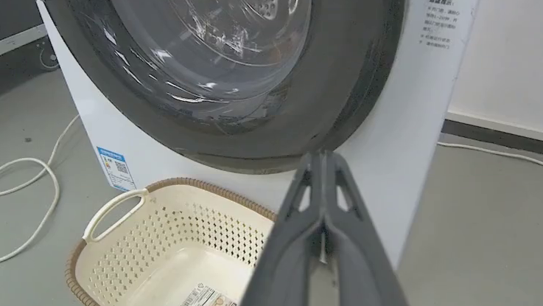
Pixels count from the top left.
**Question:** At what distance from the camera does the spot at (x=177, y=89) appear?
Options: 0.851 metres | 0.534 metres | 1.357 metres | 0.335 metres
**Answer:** 0.534 metres

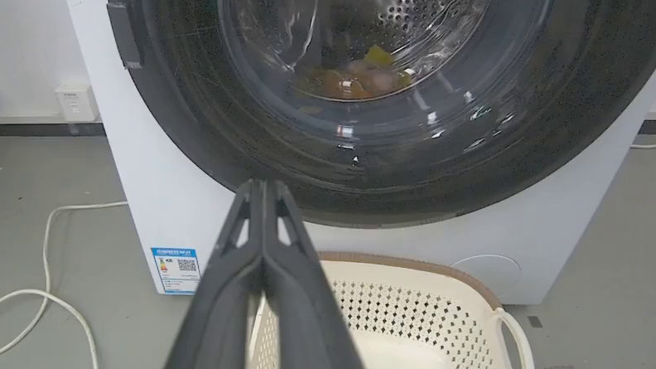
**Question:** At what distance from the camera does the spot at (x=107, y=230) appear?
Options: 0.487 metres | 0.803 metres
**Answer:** 0.803 metres

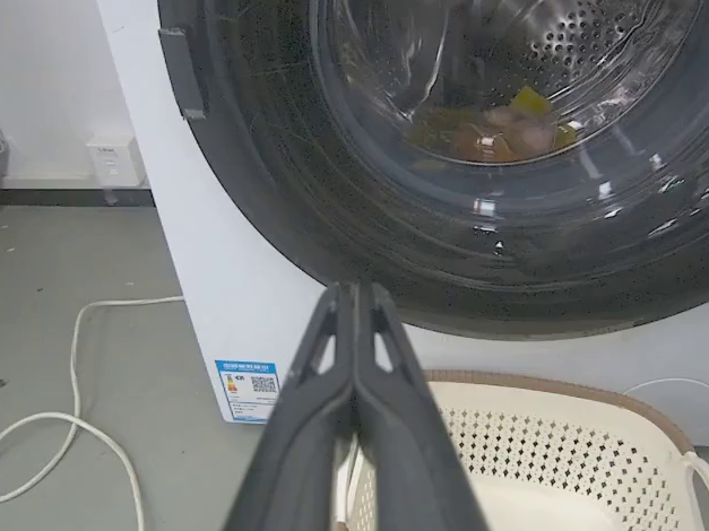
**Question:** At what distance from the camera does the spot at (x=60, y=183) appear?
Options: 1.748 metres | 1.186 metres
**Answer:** 1.186 metres

